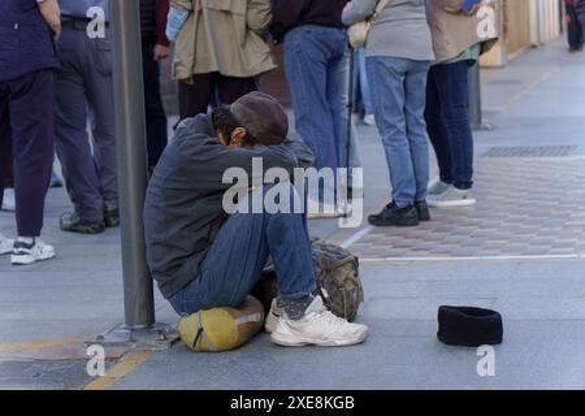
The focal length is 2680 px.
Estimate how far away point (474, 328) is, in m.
10.664
